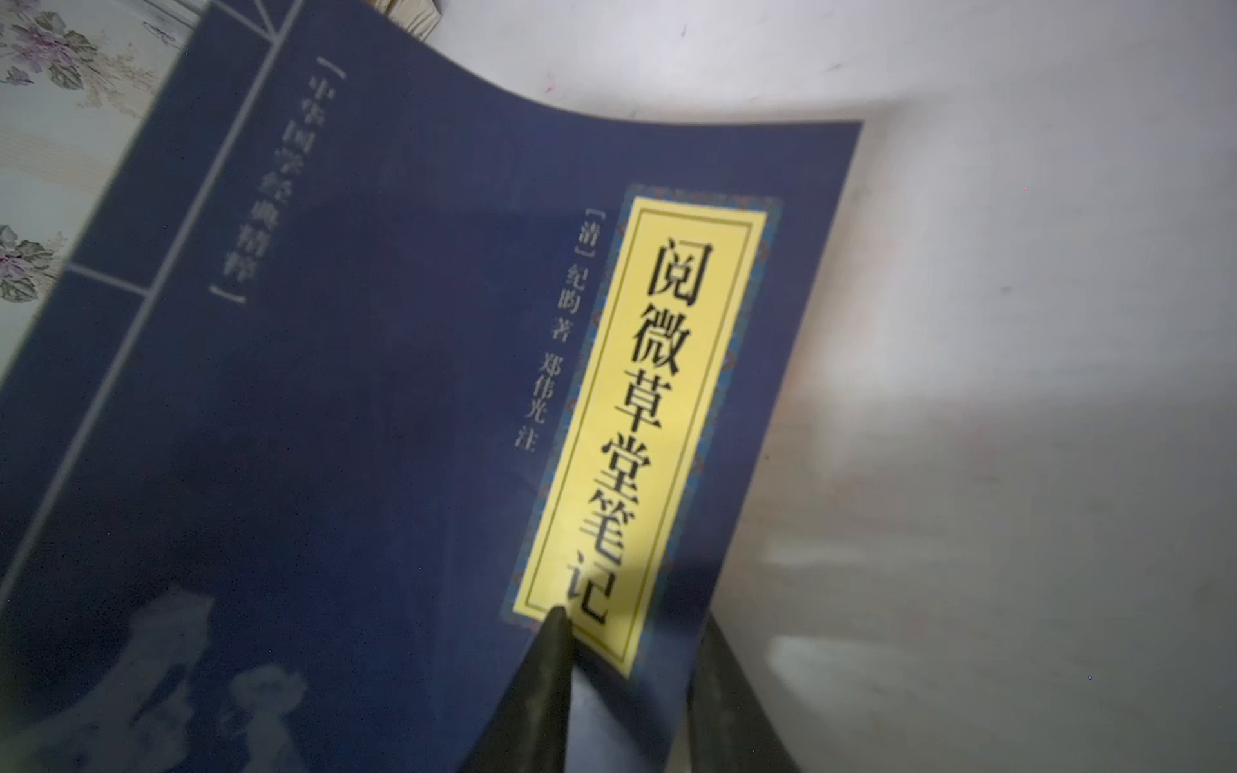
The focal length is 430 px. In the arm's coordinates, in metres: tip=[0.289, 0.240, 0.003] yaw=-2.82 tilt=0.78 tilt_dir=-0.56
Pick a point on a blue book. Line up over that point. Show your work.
Blue book: at (388, 395)
Where the gripper would land: (620, 631)
Gap right in the image ≈ -0.044 m
Gap up in the image ≈ 0.048 m
Image right, in the arm's axes = (cos(yaw), sin(yaw)) = (cos(-2.82), sin(-2.82)) = (-0.949, -0.316)
Image up, in the arm's axes = (-sin(yaw), cos(yaw)) = (0.316, -0.949)
Move = gap right · image right + gap up · image up = -0.044 · (-0.949, -0.316) + 0.048 · (0.316, -0.949) = (0.057, -0.032) m
New position = tip + move = (0.289, 0.240) + (0.057, -0.032) = (0.346, 0.208) m
Distance to move = √(0.057² + (-0.032)²) = 0.065 m
Lined up to begin with (within 0.02 m)? 0.065 ≥ 0.02, so no
